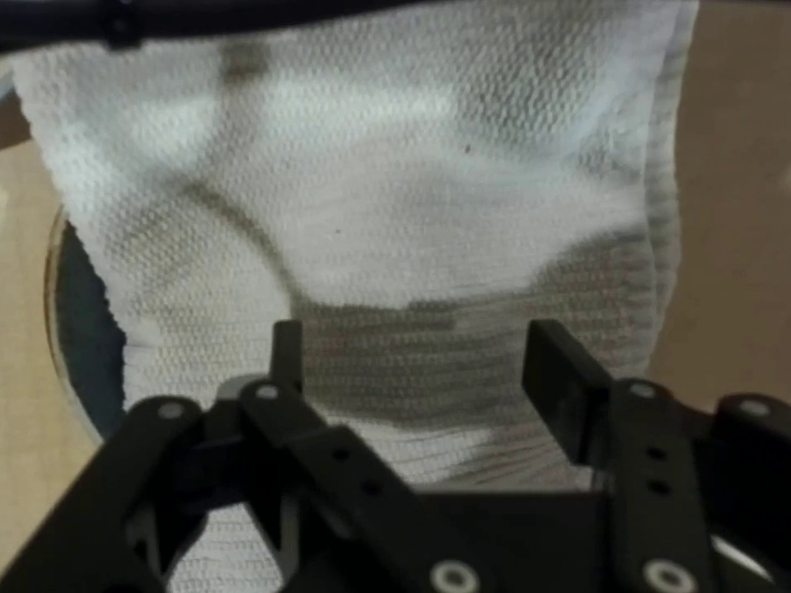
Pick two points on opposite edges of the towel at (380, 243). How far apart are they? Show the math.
Physical span ≈ 17.5 cm
Edges: (83, 243), (677, 243)
Span in pixels = 677 - 83 = 594 px
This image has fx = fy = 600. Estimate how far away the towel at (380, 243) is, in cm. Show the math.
Distance = focal length × physical span / span in pixels = 600 × 17.5 / 594 = 17.7 cm
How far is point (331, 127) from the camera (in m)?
0.17
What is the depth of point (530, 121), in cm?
16.2
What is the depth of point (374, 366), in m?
0.18
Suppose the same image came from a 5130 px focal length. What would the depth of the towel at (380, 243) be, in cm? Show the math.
Distance = focal length × physical span / span in pixels = 5130 × 17.5 / 594 = 151.1 cm
